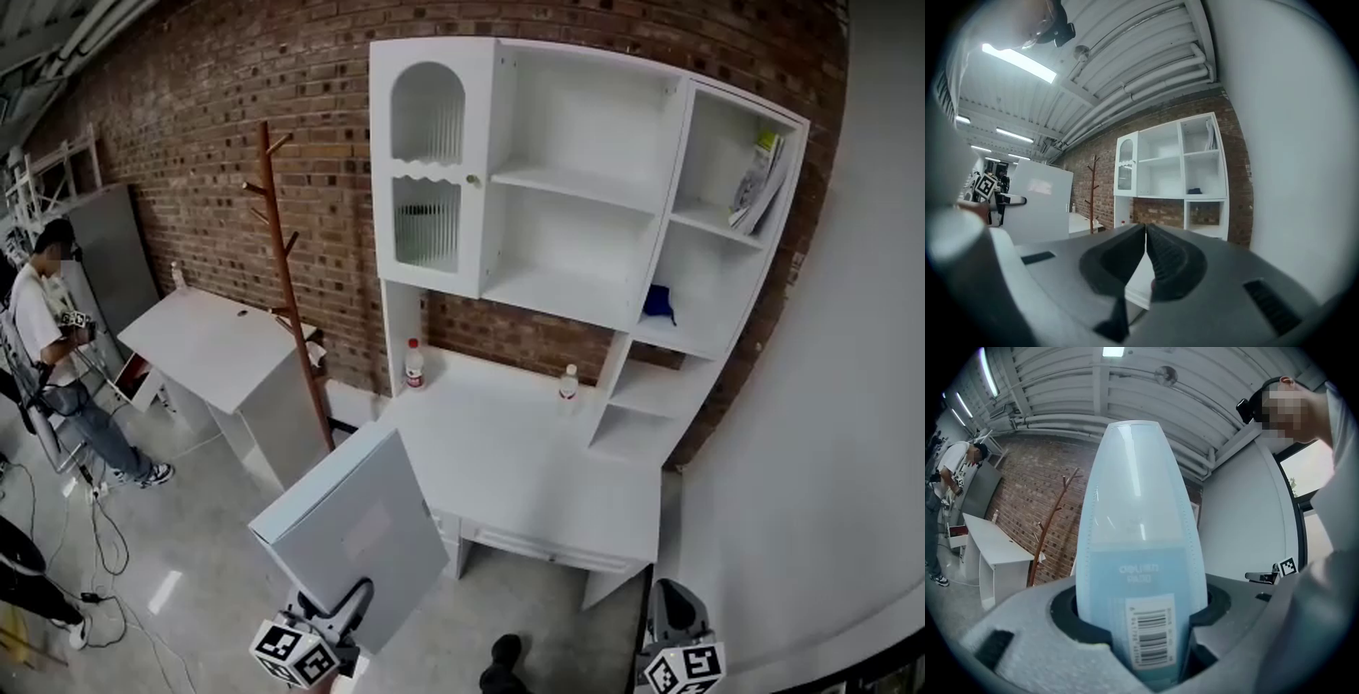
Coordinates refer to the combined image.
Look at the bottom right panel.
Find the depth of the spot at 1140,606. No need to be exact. About 5 centimeters.
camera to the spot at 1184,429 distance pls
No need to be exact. 115 centimeters from the camera.
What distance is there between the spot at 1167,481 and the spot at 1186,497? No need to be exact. Best guess: 2 centimeters.
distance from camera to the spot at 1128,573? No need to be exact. Close to 6 centimeters.
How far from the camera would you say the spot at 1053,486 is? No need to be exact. The camera is 107 centimeters from the spot at 1053,486.
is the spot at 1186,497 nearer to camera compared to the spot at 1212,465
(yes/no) yes
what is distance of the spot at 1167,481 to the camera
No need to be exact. The depth is 9 centimeters.
